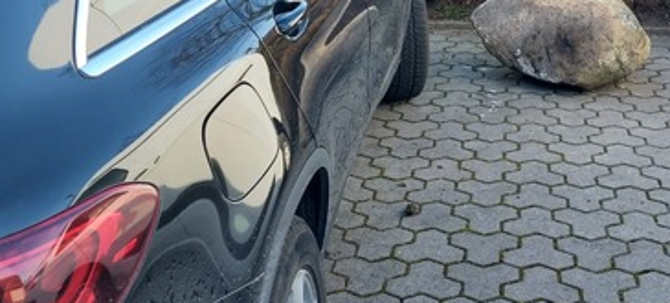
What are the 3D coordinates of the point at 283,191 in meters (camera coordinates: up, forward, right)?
(-0.09, 2.31, -0.11)

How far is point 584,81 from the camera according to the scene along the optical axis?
5.32 m

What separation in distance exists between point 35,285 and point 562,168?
3.27 metres

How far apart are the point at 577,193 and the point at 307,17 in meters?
1.97

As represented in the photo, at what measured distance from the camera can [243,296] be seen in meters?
2.05

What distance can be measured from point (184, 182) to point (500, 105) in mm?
3627

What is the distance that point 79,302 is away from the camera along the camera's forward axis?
5.33ft

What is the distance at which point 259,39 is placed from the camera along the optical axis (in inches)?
92.3

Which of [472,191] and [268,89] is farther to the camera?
[472,191]

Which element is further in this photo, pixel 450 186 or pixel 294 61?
pixel 450 186

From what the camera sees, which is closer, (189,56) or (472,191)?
(189,56)

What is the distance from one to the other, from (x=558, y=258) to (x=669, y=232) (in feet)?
1.62

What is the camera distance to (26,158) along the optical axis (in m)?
1.60

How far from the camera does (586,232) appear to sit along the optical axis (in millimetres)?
3920

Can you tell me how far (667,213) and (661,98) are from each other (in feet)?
4.76

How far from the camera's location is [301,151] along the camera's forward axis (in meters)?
2.46

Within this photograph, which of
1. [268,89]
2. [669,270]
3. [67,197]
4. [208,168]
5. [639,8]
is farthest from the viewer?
[639,8]

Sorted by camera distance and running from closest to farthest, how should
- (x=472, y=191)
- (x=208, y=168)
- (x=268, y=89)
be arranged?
(x=208, y=168) → (x=268, y=89) → (x=472, y=191)

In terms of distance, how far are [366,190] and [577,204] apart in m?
0.89

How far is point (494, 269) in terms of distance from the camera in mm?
3692

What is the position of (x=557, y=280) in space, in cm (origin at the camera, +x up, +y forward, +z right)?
(-46, 360, 78)

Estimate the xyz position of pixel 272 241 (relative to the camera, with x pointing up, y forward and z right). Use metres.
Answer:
(-0.19, 2.21, -0.13)

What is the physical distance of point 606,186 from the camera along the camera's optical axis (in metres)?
4.31
